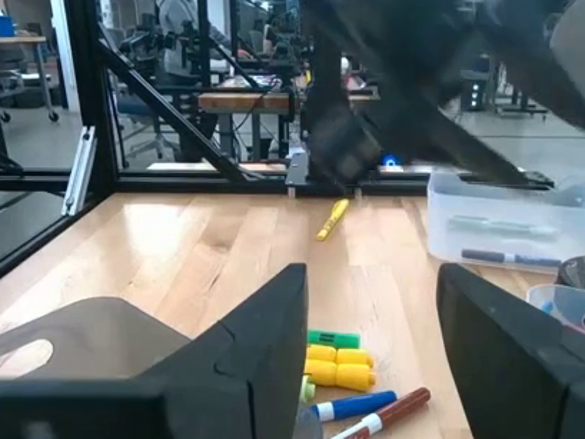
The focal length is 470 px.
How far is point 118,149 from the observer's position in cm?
88.0

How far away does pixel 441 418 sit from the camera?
12.73 inches

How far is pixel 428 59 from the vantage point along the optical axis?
0.250 meters

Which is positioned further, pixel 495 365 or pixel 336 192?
pixel 336 192

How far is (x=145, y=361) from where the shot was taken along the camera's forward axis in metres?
0.344

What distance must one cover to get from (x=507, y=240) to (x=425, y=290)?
0.443 feet

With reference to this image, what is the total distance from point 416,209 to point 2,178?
88.0 cm

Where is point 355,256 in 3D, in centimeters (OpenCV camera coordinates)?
(7.9, 4.6, 57.7)

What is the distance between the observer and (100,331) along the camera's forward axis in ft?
1.102

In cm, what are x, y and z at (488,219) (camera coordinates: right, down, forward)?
(23.2, 0.0, 53.7)

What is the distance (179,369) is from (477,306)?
5.1 cm

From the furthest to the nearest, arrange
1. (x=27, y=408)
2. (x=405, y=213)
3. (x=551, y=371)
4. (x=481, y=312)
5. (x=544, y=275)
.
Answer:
(x=405, y=213), (x=544, y=275), (x=481, y=312), (x=551, y=371), (x=27, y=408)

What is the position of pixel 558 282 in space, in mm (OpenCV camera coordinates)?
(282, 67, 475)

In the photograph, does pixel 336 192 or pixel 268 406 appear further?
pixel 336 192

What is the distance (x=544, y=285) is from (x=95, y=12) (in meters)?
0.779

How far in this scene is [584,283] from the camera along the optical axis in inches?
17.61

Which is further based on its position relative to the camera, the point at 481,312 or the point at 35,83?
the point at 35,83

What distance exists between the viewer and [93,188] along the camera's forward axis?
2.858 ft

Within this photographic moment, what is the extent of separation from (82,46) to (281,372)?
0.847 meters

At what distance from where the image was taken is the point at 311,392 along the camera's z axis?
34.2cm

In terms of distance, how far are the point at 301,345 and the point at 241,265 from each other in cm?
48.1

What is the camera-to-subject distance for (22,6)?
14.020ft

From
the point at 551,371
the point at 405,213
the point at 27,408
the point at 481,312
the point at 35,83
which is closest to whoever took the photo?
the point at 27,408
